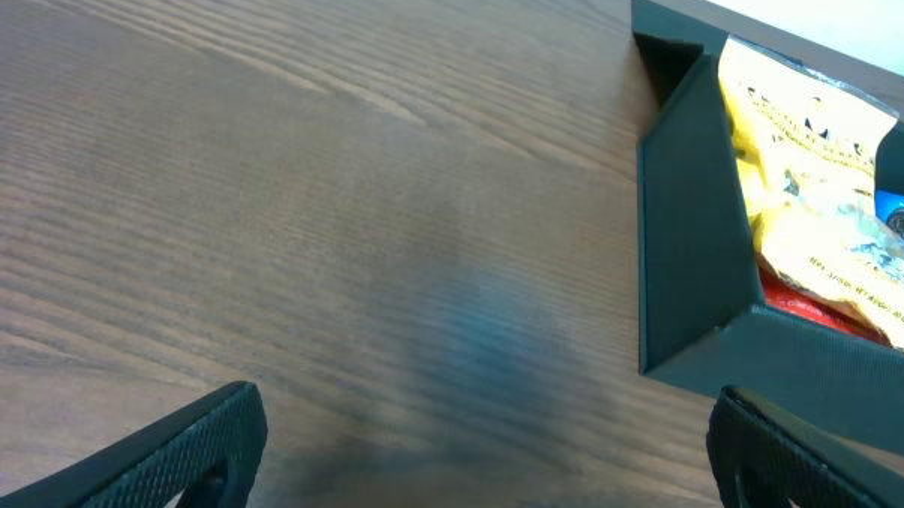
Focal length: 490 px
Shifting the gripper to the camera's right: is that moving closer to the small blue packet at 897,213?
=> Yes
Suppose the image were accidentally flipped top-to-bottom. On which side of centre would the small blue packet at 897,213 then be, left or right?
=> Right
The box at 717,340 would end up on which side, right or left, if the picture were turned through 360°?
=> Right
